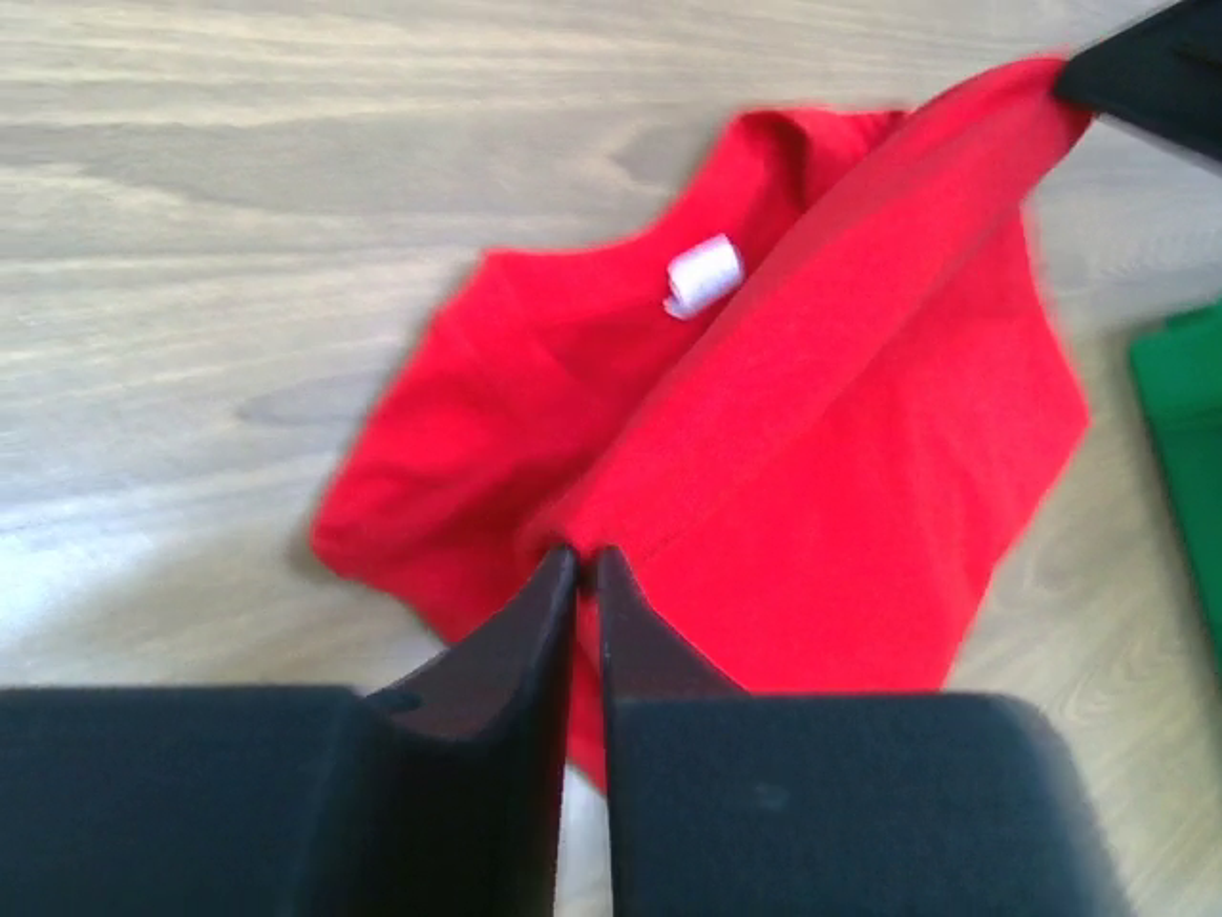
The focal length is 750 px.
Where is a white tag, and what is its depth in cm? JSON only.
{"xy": [707, 272], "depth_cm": 26.2}
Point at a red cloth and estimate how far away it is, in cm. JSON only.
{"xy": [812, 463], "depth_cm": 28.9}
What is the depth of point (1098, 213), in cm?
44.6
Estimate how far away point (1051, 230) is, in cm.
41.5
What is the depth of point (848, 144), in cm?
31.0
